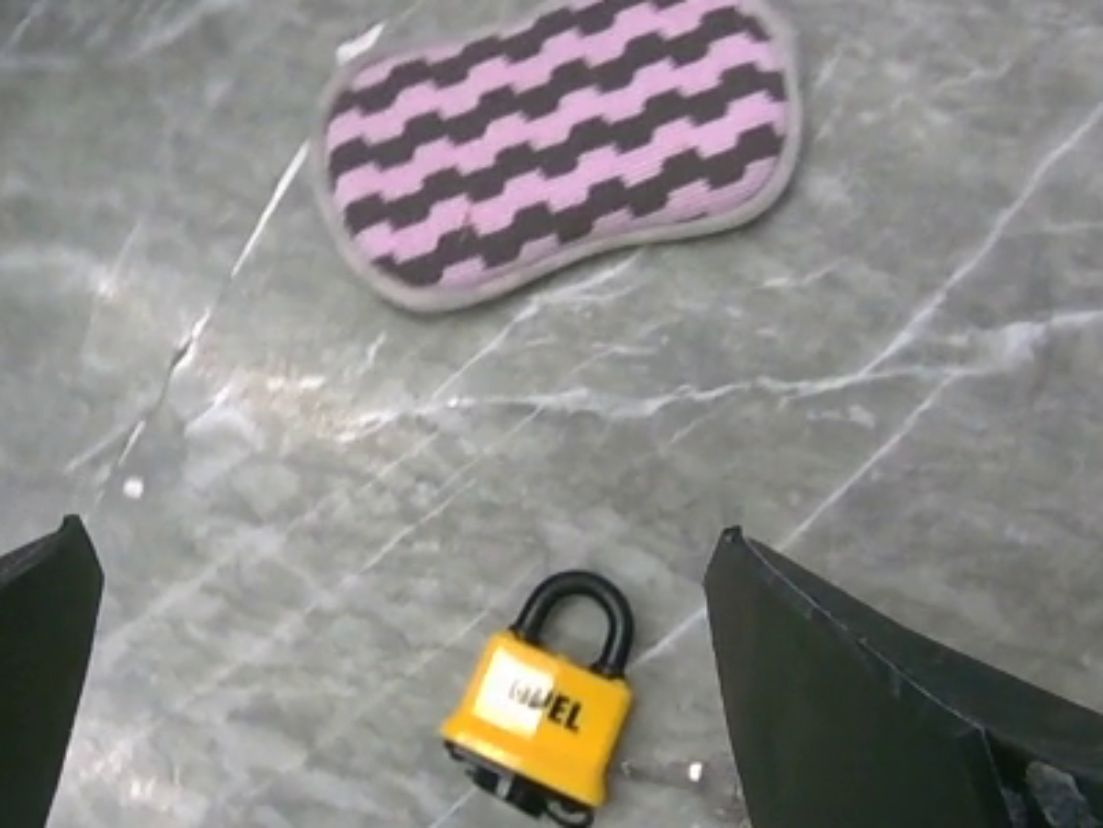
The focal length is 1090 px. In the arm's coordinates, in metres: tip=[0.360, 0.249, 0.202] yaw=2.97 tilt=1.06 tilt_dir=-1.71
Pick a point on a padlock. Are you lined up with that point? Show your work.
Padlock: pixel (534, 727)
Going straight down, the gripper lands at: (456, 597)
Gap right in the image ≈ 0.023 m
Gap up in the image ≈ -0.037 m
Image right, in the arm's axes = (cos(yaw), sin(yaw)) = (cos(2.97), sin(2.97)) = (-0.985, 0.171)
Image up, in the arm's axes = (-sin(yaw), cos(yaw)) = (-0.171, -0.985)
Move = gap right × image right + gap up × image up = 0.023 × (-0.985, 0.171) + (-0.037) × (-0.171, -0.985) = (-0.016, 0.040) m
Target = tip + move = (0.360, 0.249) + (-0.016, 0.040) = (0.344, 0.289) m
Length of the move = √((-0.016)² + 0.040²) = 0.043 m
Lined up (within 0.02 m)? 0.043 ≥ 0.02, so no
